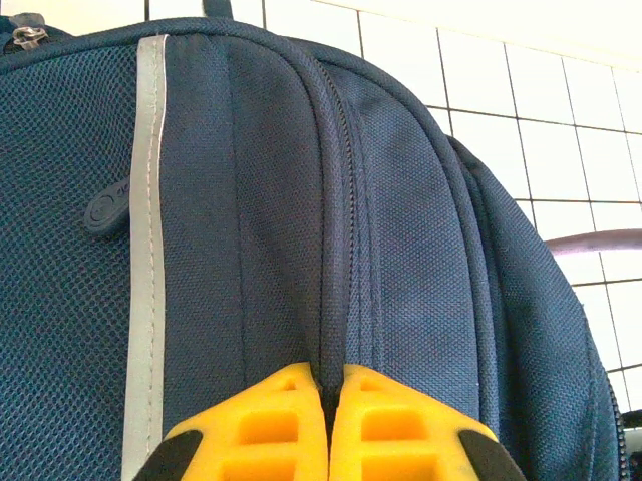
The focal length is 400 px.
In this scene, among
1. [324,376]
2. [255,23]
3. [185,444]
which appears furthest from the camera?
[255,23]

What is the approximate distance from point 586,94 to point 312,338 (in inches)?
23.61

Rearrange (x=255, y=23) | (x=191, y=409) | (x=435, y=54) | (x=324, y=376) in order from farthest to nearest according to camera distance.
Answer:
1. (x=435, y=54)
2. (x=255, y=23)
3. (x=191, y=409)
4. (x=324, y=376)

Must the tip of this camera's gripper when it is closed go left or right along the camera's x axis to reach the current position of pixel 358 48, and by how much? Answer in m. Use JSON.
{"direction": "right", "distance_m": 0.038}

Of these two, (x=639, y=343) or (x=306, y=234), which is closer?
(x=306, y=234)

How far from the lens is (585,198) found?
0.48m

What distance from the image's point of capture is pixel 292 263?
9.8 centimetres

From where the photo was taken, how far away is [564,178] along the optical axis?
0.47 meters

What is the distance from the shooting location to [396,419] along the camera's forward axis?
7.2 centimetres

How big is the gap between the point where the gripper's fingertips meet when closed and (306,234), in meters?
0.04

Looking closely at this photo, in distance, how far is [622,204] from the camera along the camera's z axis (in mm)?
508

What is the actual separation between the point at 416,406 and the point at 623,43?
69.8cm

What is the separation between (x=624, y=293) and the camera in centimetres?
48.0

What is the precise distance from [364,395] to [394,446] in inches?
0.63

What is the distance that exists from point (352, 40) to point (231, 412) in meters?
0.40

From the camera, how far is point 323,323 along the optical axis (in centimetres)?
8.8

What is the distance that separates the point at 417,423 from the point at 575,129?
55.9cm

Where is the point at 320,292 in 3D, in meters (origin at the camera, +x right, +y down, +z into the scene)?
(0.000, 0.011, 0.091)

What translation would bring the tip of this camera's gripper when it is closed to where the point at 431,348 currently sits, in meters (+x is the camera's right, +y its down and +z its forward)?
(0.029, -0.006, 0.012)

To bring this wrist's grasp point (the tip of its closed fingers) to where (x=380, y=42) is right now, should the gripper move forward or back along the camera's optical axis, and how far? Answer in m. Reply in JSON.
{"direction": "forward", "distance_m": 0.315}

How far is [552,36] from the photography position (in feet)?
1.69

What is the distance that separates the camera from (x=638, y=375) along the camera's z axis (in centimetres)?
46.3

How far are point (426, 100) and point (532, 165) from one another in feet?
0.50

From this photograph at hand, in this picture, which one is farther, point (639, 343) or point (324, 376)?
point (639, 343)

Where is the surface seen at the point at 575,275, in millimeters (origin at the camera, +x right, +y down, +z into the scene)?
(296, 37, 454)

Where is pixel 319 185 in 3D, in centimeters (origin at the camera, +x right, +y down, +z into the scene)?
(0.0, -1.4, 9.7)

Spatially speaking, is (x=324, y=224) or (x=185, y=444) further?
(x=324, y=224)
